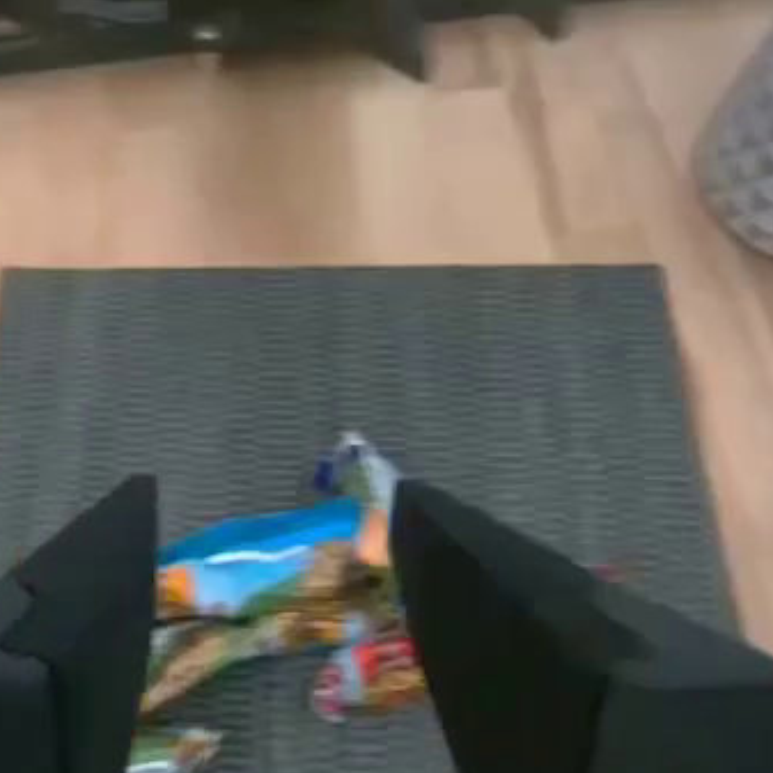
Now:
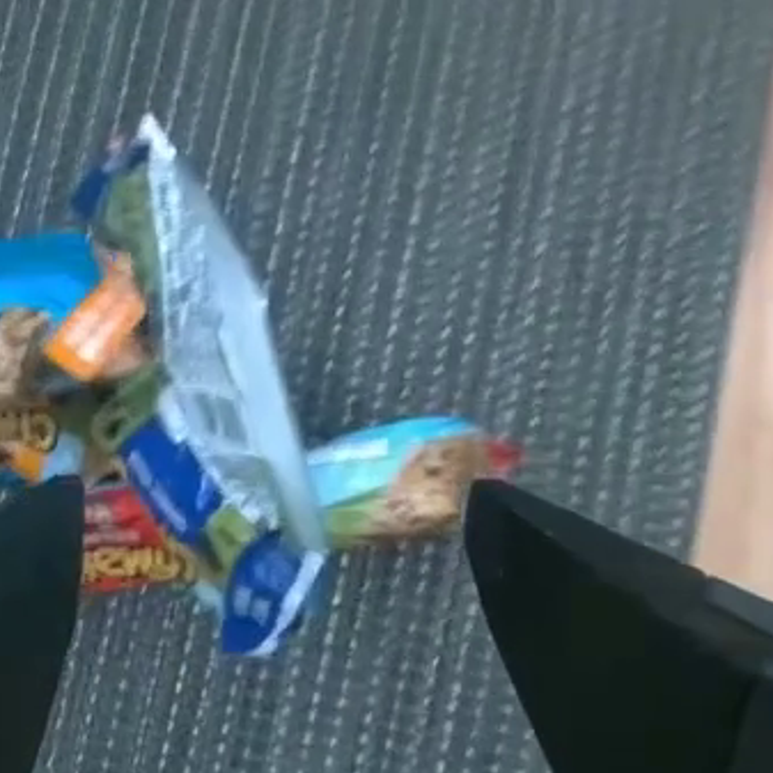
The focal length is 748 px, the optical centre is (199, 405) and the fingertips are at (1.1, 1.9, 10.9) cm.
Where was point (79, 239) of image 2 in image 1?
[346, 499]
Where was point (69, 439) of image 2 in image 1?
[357, 611]
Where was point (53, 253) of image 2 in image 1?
[333, 509]
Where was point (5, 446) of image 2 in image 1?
[316, 624]
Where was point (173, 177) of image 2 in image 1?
[374, 458]
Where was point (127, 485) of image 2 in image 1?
[402, 628]
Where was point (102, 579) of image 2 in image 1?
[391, 694]
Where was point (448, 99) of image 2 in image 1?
[501, 386]
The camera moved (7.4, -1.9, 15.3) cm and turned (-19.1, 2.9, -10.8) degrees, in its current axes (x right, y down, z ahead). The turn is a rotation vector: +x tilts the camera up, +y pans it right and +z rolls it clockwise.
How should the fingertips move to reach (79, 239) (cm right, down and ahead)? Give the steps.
In image 1: (346, 499)
Lens distortion: small
With the camera's turn undone = (346, 499) rotated by (19.1, -2.9, 10.8) degrees = (311, 271)
Disparity in x = 311 − 79 = 232 px
Pixels from centre = 311 − 199 = 112 px
Depth = (focal length × move right − pixels from centre × move ahead) / disparity = (748 × 7.4 − 112 × 15.3) / 232 = (5535.2 − 1713.6) / 232 = 3821.6 / 232 = 16.5 cm
Right of the camera = (x − centre x) × depth / focal length = (79 − 199) × 16.5 / 748 = -2.6 cm
Down from the camera = (y − centre y) × depth / focal length = (239 − 405) × 16.5 / 748 = -3.7 cm
Offset = (right, down, depth) − fingertips = (-2.6, -3.7, 16.5) − (1.1, 1.9, 10.9) = (-3.7, -5.6, 5.6) cm
Between the fingers? no
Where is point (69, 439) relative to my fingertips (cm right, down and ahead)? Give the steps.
In image 1: (357, 611)
Lens distortion: small
With the camera's turn undone = (357, 611) rotated by (19.1, -2.9, 10.8) degrees = (296, 378)
Disparity in x = 296 − 69 = 227 px
Pixels from centre = 296 − 199 = 97 px
Depth = (focal length × move right − pixels from centre × move ahead) / disparity = (748 × 7.4 − 97 × 15.3) / 227 = (5535.2 − 1484.1) / 227 = 4051.1 / 227 = 17.8 cm
Right of the camera = (x − centre x) × depth / focal length = (69 − 199) × 17.8 / 748 = -3.1 cm
Down from the camera = (y − centre y) × depth / focal length = (439 − 405) × 17.8 / 748 = 0.8 cm
Offset = (right, down, depth) − fingertips = (-3.1, 0.8, 17.8) − (1.1, 1.9, 10.9) = (-4.2, -1.1, 6.9) cm
Between the fingers? no
